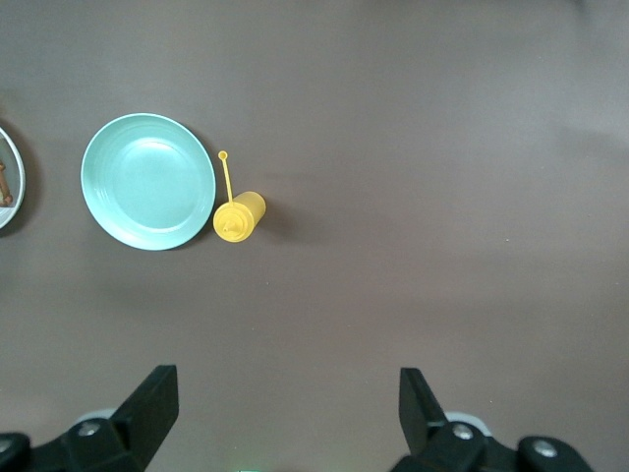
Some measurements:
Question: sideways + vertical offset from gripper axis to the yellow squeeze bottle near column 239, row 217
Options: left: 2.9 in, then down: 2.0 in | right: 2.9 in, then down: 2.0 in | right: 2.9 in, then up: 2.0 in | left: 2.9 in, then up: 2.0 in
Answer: left: 2.9 in, then up: 2.0 in

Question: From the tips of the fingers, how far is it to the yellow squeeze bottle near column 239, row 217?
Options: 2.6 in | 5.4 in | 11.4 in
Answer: 11.4 in

